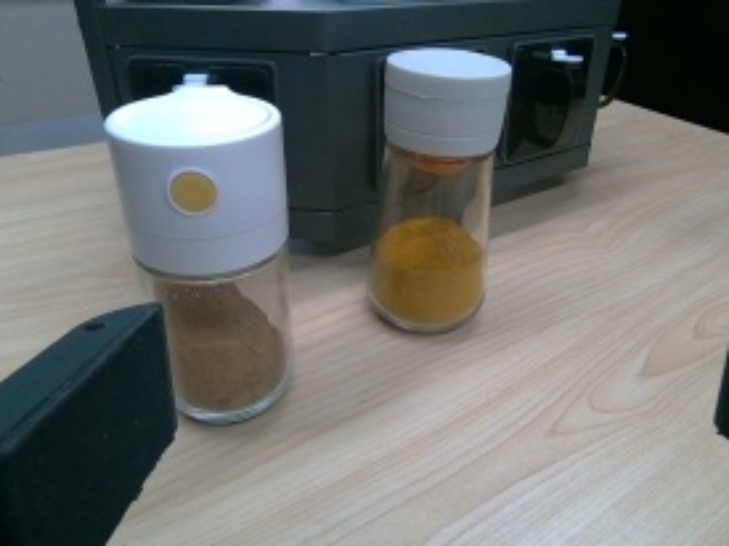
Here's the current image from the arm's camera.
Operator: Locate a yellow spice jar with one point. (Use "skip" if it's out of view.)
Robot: (436, 186)
